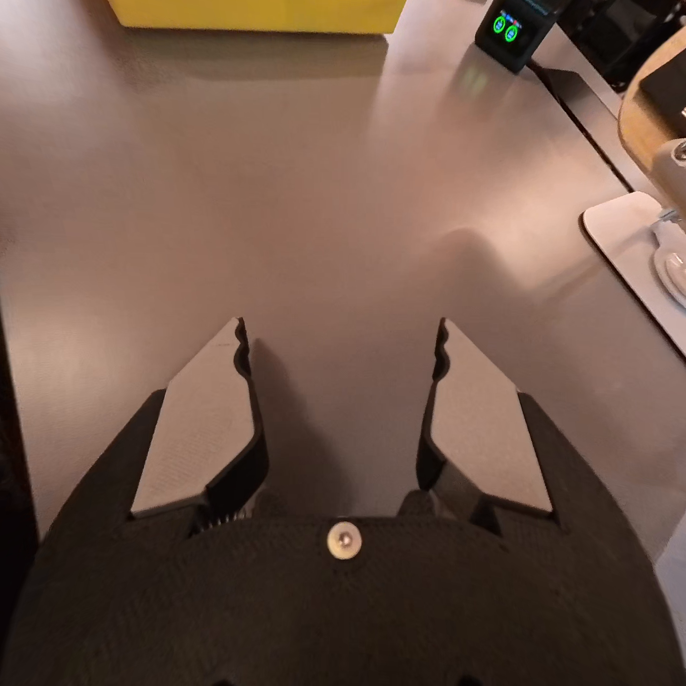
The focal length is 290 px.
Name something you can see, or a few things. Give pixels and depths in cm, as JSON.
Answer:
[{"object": "bare grey table", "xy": [297, 167], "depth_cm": 21.7}]

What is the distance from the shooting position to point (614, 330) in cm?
25.4

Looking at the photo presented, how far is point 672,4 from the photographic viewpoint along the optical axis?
3.964 ft

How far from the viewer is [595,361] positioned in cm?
23.3

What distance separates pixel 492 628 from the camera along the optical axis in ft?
0.134

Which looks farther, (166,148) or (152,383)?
(166,148)

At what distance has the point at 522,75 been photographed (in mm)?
383

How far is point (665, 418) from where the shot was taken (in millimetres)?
233

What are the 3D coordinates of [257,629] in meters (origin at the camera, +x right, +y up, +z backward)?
(-0.012, -0.040, -0.040)

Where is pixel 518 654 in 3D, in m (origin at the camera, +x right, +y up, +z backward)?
(0.024, -0.042, -0.039)

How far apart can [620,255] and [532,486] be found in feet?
1.154

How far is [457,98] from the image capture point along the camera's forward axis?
0.316 m

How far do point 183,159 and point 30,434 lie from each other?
0.177 meters

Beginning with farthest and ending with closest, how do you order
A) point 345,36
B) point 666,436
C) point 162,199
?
1. point 345,36
2. point 666,436
3. point 162,199

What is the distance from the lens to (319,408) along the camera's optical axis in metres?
0.160

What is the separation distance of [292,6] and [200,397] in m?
0.354

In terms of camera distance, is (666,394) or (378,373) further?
(666,394)

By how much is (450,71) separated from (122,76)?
0.333 meters
